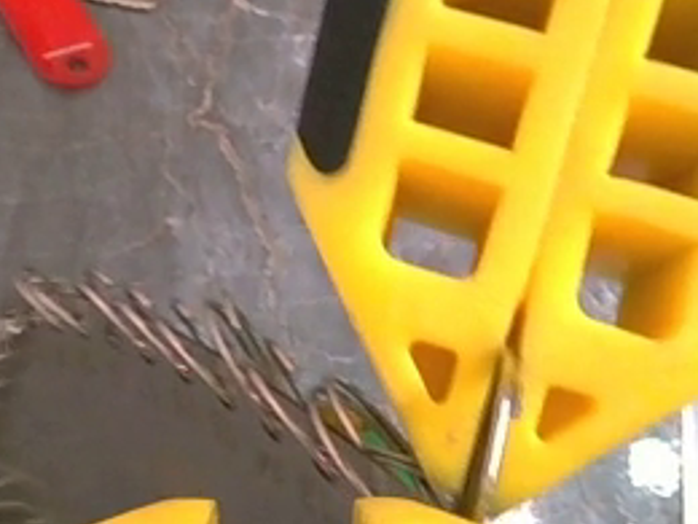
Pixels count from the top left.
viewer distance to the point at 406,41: 98 millimeters
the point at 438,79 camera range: 103 millimeters
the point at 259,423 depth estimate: 135 millimeters
